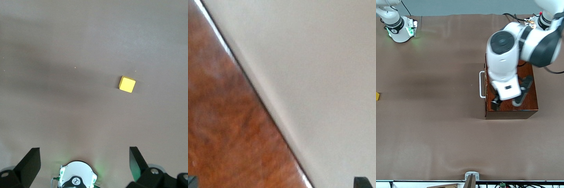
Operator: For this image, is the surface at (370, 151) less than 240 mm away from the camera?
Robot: No.
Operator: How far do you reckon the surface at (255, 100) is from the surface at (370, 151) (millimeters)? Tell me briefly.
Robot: That's roughly 302 mm.
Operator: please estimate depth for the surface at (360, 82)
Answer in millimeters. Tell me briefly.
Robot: 495 mm from the camera.
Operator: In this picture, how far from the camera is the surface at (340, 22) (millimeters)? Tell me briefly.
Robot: The depth is 498 mm.
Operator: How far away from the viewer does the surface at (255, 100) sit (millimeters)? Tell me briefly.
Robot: It's 281 mm away.
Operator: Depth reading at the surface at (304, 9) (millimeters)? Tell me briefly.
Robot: Approximately 498 mm.
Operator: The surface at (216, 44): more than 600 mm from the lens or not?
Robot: No.
